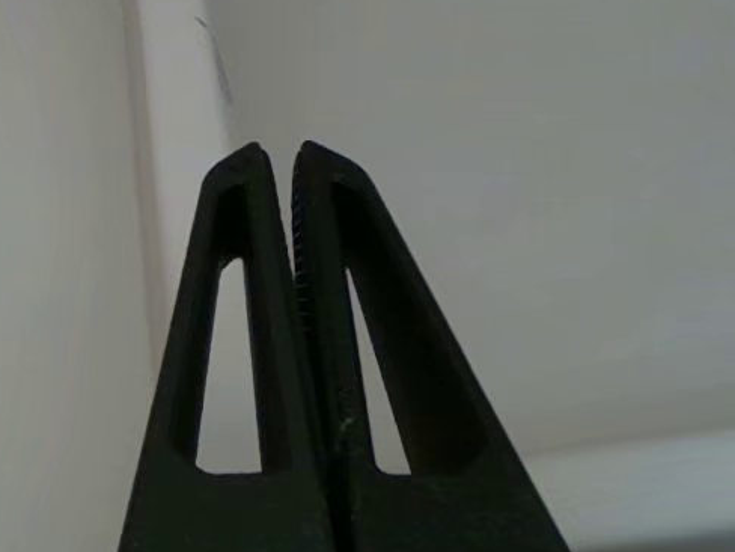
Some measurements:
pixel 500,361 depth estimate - 305 mm
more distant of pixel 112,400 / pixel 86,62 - Pixel 86,62
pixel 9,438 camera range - 254 mm
